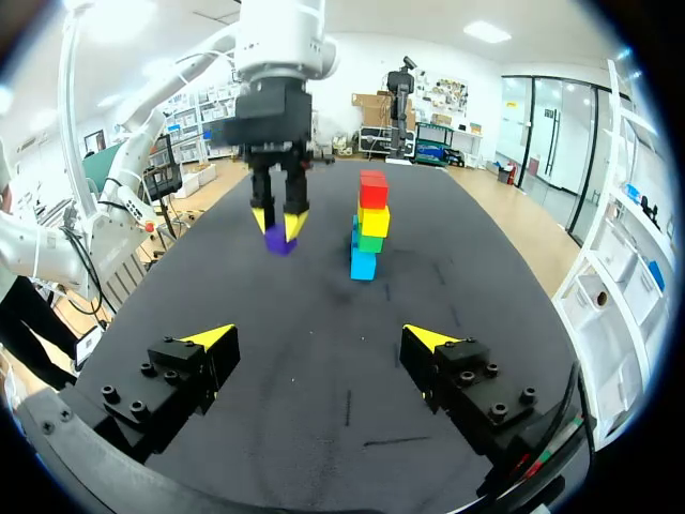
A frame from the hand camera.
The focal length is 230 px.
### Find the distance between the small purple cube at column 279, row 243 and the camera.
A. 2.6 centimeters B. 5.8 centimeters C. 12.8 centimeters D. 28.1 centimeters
D

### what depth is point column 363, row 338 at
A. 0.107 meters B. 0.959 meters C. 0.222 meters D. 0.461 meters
C

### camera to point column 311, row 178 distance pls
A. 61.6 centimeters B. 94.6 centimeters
A

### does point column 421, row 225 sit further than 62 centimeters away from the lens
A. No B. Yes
A

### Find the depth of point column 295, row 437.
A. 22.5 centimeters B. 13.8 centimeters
B

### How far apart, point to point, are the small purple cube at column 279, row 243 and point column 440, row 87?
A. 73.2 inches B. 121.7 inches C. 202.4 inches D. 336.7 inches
C

